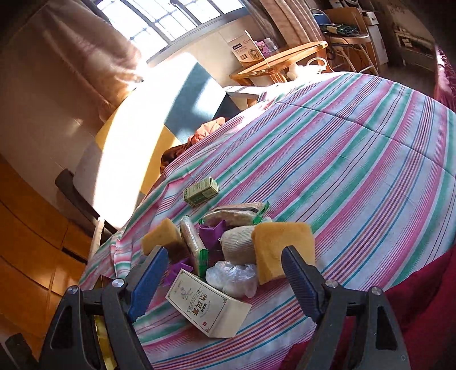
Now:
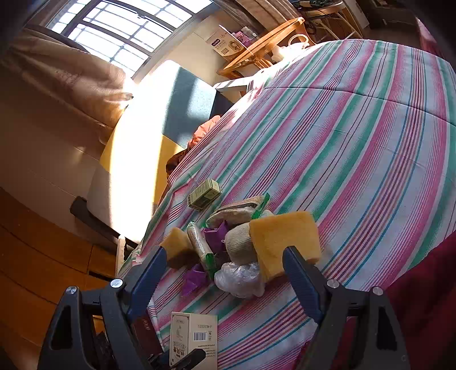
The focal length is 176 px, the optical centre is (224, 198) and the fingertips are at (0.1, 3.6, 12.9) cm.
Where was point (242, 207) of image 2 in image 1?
[243, 210]
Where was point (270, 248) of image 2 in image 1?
[274, 252]
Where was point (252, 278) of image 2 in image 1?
[248, 278]
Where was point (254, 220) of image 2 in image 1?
[257, 224]
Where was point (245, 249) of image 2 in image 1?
[243, 250]
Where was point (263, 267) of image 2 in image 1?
[264, 269]
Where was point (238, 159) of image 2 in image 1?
[241, 164]
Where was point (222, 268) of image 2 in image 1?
[216, 265]
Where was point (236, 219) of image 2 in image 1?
[234, 221]
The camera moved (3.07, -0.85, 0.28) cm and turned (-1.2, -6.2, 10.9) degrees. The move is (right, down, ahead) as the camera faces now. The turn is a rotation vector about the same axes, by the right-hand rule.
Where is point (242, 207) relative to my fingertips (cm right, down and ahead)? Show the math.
In image 1: (243, 210)
Lens distortion: small
Corrected for the turn = (243, 210) rotated by (1.2, 6.2, -10.9) degrees = (264, 201)
Shift in x = 264 - 242 = 22 px
Pixels from centre = 264 - 224 = 40 px
Depth = (focal length × move right - pixels from centre × move ahead) / shift = (176 × 3.07 - 40 × 0.28) / 22 = (540.32 - 11.2) / 22 = 529.12 / 22 = 24.1 cm
Right of the camera = (x - centre x) × depth / focal length = (242 - 224) × 24.1 / 176 = 2.5 cm
Down from the camera = (y - centre y) × depth / focal length = (207 - 198) × 24.1 / 176 = 1.2 cm
From the fingertips = (right, down, depth) - fingertips = (2.5, 1.2, 24.1) - (0.1, 3.6, 12.9) = (2.4, -2.4, 11.2) cm
If I closed now, would that point be between the fingertips? no
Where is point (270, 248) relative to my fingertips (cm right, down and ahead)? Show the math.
In image 1: (274, 252)
Lens distortion: small
Corrected for the turn = (274, 252) rotated by (1.2, 6.2, -10.9) degrees = (304, 238)
Shift in x = 304 - 270 = 34 px
Pixels from centre = 304 - 224 = 80 px
Depth = (focal length × move right - pixels from centre × move ahead) / shift = (176 × 3.07 - 80 × 0.28) / 34 = (540.32 - 22.4) / 34 = 517.92 / 34 = 15.2 cm
Right of the camera ≈ 4.2 cm
Down from the camera ≈ 4.6 cm
From the fingertips = (right, down, depth) - fingertips = (4.2, 4.6, 15.2) - (0.1, 3.6, 12.9) = (4.1, 1.0, 2.3) cm
If I closed now, would that point be between the fingertips? no
